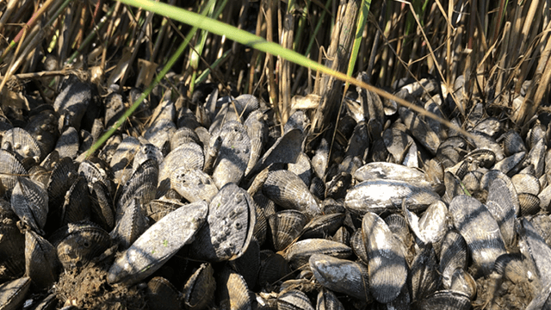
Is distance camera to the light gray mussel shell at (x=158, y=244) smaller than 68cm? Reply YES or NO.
YES
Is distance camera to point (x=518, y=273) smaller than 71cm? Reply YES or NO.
YES
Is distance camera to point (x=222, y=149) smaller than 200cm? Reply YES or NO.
YES
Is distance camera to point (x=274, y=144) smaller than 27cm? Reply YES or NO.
NO
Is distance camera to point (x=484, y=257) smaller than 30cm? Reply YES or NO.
NO
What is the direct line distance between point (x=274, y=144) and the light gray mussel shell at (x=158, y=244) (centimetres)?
about 16.1cm
